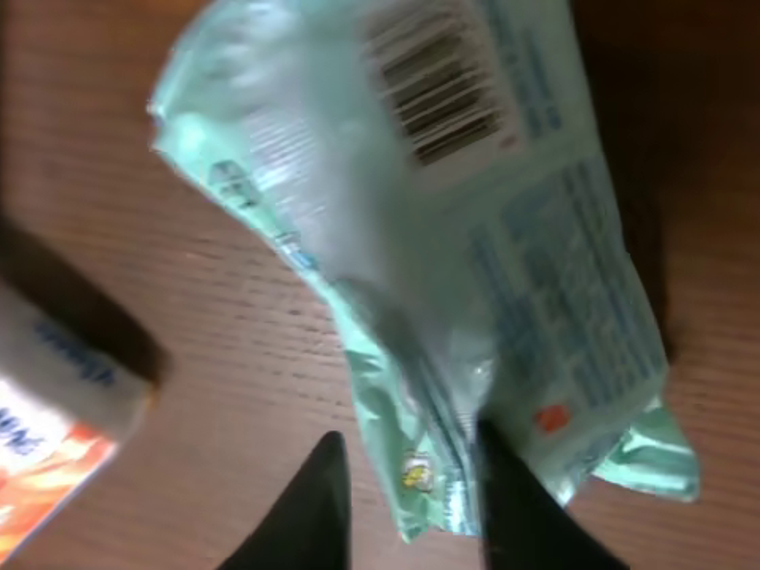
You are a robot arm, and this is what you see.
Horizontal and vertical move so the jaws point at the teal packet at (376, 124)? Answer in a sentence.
The planar move that aligns the end effector with the teal packet at (376, 124) is 0.3 cm to the left and 6.2 cm up.
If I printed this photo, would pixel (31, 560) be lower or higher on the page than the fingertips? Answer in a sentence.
In the photo, pixel (31, 560) appears lower than the fingertips.
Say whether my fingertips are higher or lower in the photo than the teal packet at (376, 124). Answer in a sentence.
In the photo, the fingertips appear lower than the teal packet at (376, 124).
